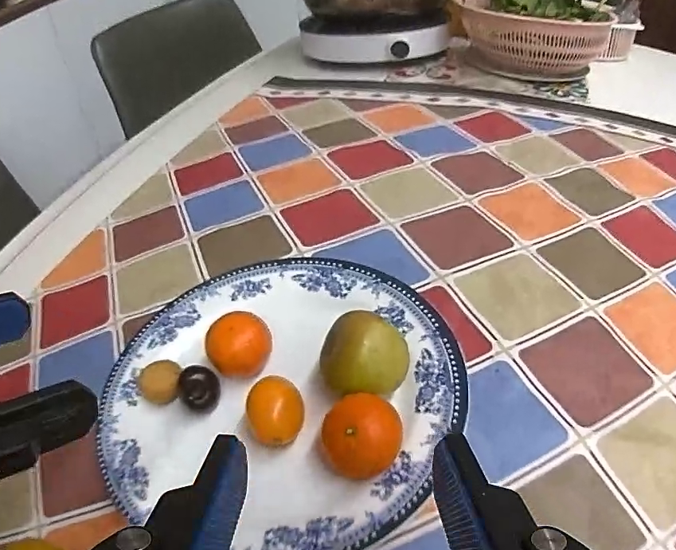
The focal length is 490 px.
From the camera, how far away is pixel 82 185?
1.755ft

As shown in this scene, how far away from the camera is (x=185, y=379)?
26.3 cm

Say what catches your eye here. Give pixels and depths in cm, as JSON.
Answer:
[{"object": "checkered cloth", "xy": [571, 276], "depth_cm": 32.8}]

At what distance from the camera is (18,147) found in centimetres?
88.9

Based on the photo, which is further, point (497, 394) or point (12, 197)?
point (12, 197)

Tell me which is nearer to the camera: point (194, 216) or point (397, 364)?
point (397, 364)

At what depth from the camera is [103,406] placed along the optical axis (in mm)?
269

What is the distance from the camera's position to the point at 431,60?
0.722 meters

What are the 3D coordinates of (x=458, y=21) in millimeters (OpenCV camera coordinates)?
(192, -412, 705)

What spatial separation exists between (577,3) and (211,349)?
2.422ft

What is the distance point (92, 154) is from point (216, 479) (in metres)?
1.209

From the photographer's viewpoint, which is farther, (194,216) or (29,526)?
(194,216)

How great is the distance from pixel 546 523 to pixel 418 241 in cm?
22.9

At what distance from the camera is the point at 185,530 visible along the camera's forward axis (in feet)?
0.256

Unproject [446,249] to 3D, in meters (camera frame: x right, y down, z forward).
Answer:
(0.081, -0.020, 0.363)

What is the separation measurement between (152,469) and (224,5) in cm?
96.3

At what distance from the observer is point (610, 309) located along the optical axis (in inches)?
11.81

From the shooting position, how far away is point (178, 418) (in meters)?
0.271
